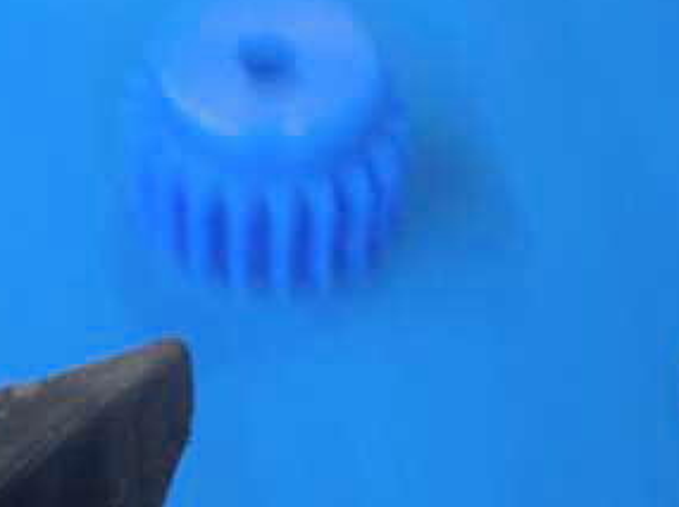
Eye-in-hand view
Prompt: If you stretched a string from pixel (x=496, y=351) straight to pixel (x=534, y=384), how long would it be? No need to be exact.
Response: Roughly 13 mm

Prompt: What's the depth to pixel (x=27, y=48)? No need to be exact.
Response: Roughly 413 mm

Prompt: Depth to pixel (x=484, y=279), please. No need to be exact.
Response: Roughly 362 mm

Prompt: how far away is pixel (x=582, y=393) from the camera in this shot
No need to be exact.
Response: Roughly 338 mm

Prompt: Looking at this photo, what's the depth of pixel (x=534, y=384)? No need to be exact.
Response: Roughly 340 mm

Prompt: I want to know how far pixel (x=15, y=298) is from the camera. No need to be exact.
Response: Roughly 354 mm

Prompt: For this image, determine the depth of pixel (x=496, y=351). No need to be exact.
Response: Roughly 347 mm

